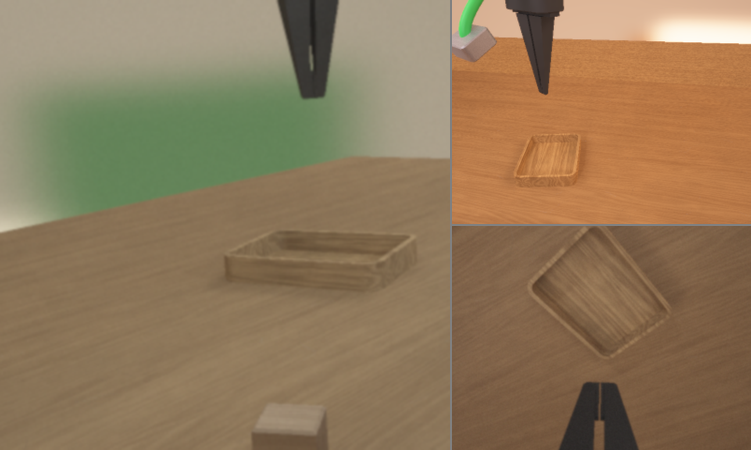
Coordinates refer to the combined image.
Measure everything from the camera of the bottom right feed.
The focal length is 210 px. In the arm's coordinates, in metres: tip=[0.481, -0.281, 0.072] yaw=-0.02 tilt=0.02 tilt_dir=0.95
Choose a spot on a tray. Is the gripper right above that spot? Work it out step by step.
Tray: pixel (600, 292)
Where the gripper would land: (600, 296)
Error right in the picture ~ 0.000 m
Error up in the picture ~ 0.006 m
Picture right, in the arm's axes = (cos(yaw), sin(yaw)) = (cos(-0.02), sin(-0.02)) = (1.000, -0.020)
Picture up, in the arm's axes = (-sin(yaw), cos(yaw)) = (0.020, 1.000)
Move = error right * picture right + error up * picture up = 0.000 * (1.000, -0.020) + 0.006 * (0.020, 1.000) = (0.000, 0.006) m
New position = tip + move = (0.481, -0.281) + (0.000, 0.006) = (0.481, -0.275) m
Length of the move = sqrt(0.000**2 + 0.006**2) = 0.006 m
Lined up (within 0.02 m)? 0.006 < 0.02, so yes
